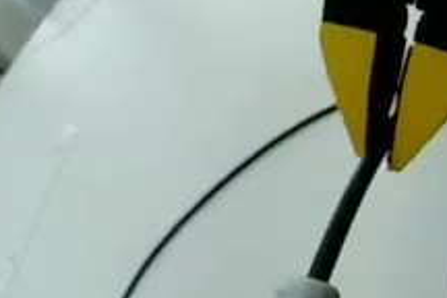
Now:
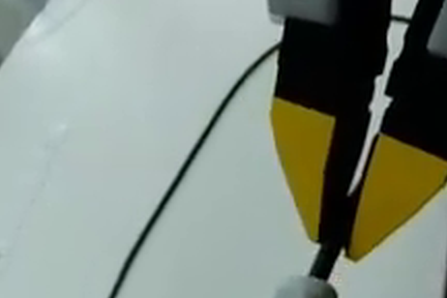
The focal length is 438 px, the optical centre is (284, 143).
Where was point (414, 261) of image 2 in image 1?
[429, 263]
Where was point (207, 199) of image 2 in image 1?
[220, 201]
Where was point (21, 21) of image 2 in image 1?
[29, 24]
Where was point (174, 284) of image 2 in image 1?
[188, 287]
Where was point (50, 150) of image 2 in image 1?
[61, 152]
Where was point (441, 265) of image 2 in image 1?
out of view
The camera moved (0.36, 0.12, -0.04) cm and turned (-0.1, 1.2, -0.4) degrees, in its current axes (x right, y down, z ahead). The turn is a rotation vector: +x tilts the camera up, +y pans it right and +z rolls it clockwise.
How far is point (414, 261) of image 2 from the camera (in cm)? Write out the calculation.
Match in image 1: (429, 263)
Lens distortion: too large to triangulate
Depth: about 30.2 cm
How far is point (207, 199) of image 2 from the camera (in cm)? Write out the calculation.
Match in image 1: (220, 201)
Lens distortion: small
With the camera's turn undone = (220, 201) rotated by (0.1, -1.2, 0.4) degrees = (210, 200)
Disparity in x = 210 - 207 = 3 px, too small to triangulate
Depth: about 42.5 cm
